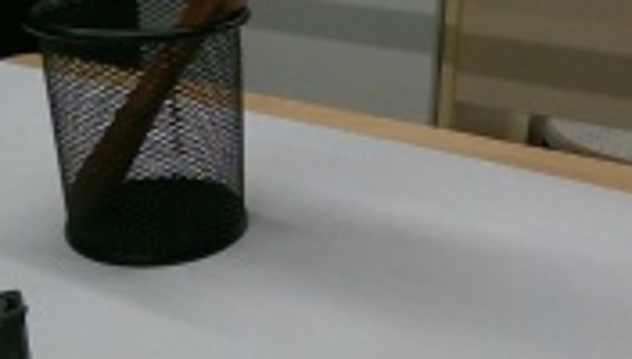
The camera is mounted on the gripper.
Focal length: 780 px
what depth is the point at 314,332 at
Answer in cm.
27.9 centimetres
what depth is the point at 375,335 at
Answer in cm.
27.8 centimetres
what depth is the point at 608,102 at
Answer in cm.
143.4 centimetres
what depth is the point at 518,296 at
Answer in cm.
30.3 centimetres
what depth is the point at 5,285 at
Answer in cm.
31.0 centimetres
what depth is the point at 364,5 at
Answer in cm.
158.0 centimetres
